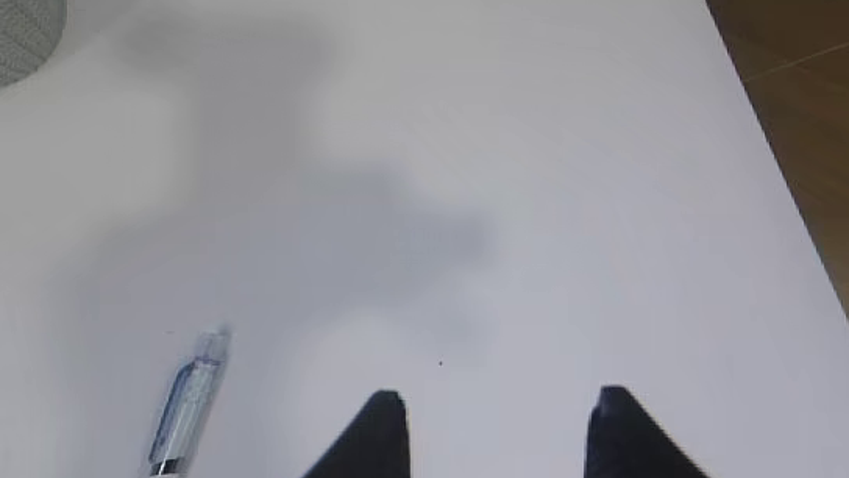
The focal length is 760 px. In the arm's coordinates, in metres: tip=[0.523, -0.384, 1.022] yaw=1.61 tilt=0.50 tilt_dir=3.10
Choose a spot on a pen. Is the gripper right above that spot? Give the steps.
Pen: at (195, 381)
Going straight down, the gripper lands at: (463, 339)
Error right in the picture: about -0.117 m
Error up in the picture: about -0.016 m
Picture right, in the arm's axes = (cos(yaw), sin(yaw)) = (cos(1.61), sin(1.61)) = (-0.039, 0.999)
Picture up, in the arm's axes = (-sin(yaw), cos(yaw)) = (-0.999, -0.039)
Move = error right * picture right + error up * picture up = -0.117 * (-0.039, 0.999) + (-0.016) * (-0.999, -0.039) = (0.021, -0.116) m
Goal = tip + move = (0.523, -0.384) + (0.021, -0.116) = (0.544, -0.500) m
Distance to move = sqrt(0.021^2 + (-0.116)^2) = 0.118 m
Lined up (within 0.02 m)? 0.118 >= 0.02, so no
